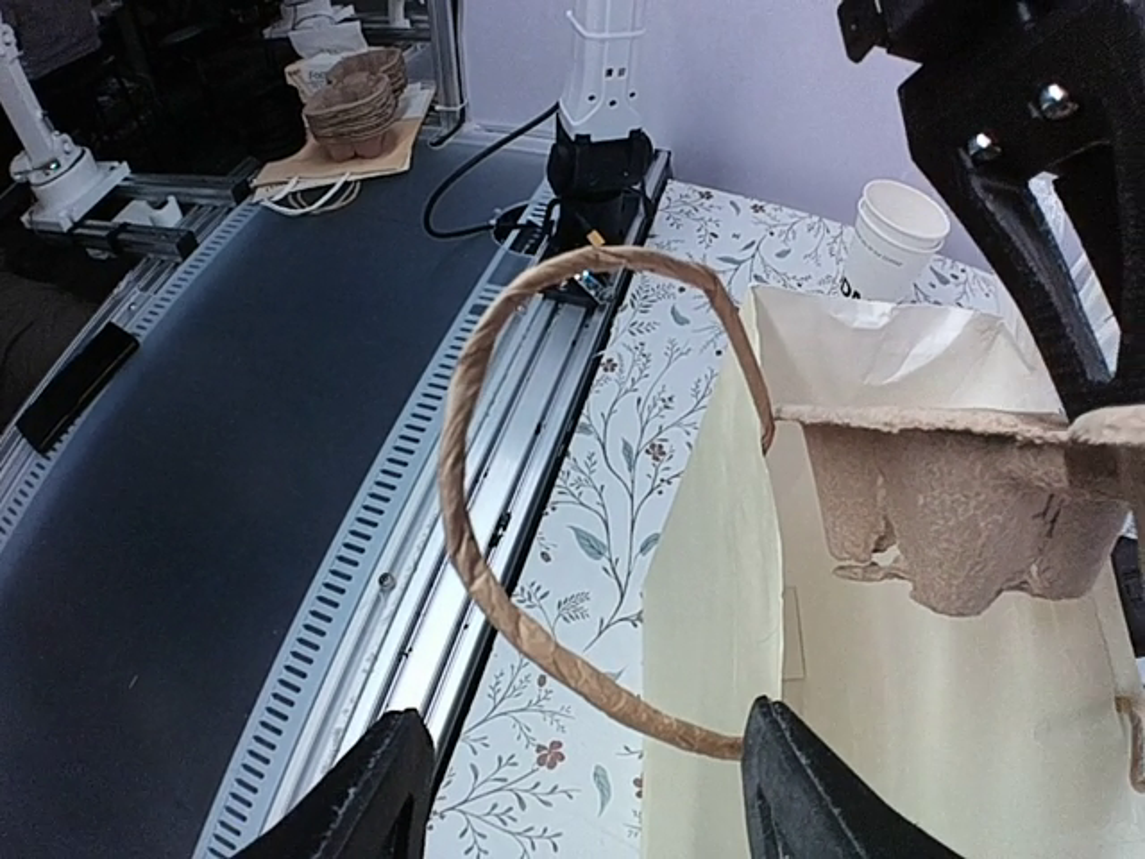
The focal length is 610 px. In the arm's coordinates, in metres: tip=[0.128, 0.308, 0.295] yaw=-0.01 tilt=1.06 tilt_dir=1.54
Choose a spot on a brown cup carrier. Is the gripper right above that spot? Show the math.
Brown cup carrier: at (891, 466)
Spot straight below the gripper: (564, 786)
Offset right in the picture ≈ 0.073 m
Offset up in the picture ≈ 0.055 m
Picture right, in the arm's axes = (cos(yaw), sin(yaw)) = (cos(-0.01), sin(-0.01)) = (1.000, -0.010)
Picture up, in the arm's axes = (-sin(yaw), cos(yaw)) = (0.010, 1.000)
Move = offset right * picture right + offset up * picture up = 0.073 * (1.000, -0.010) + 0.055 * (0.010, 1.000) = (0.074, 0.054) m
New position = tip + move = (0.128, 0.308) + (0.074, 0.054) = (0.202, 0.362) m
Distance to move = sqrt(0.074^2 + 0.054^2) = 0.092 m
Lined up (within 0.02 m)? 0.092 >= 0.02, so no
